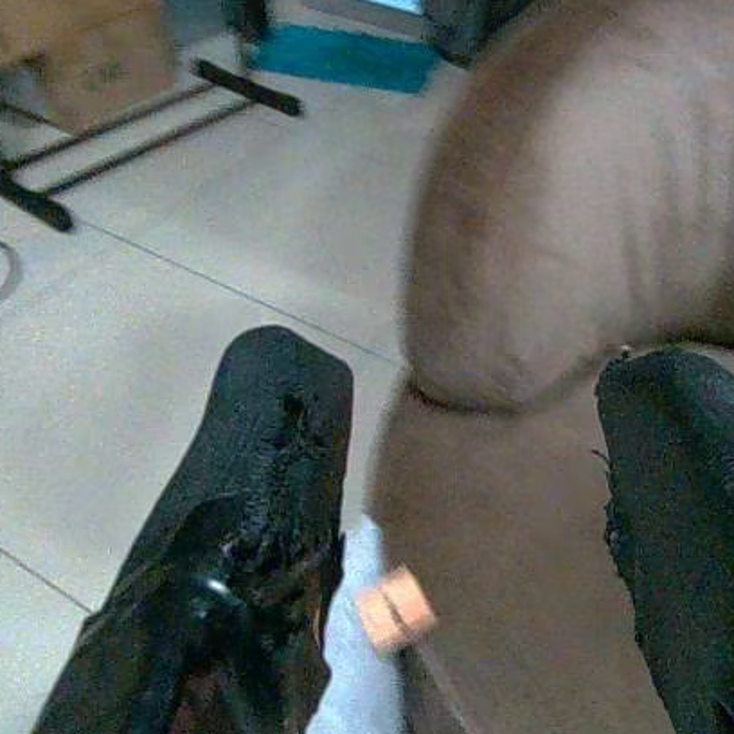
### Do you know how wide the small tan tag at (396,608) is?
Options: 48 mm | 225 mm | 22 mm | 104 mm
48 mm

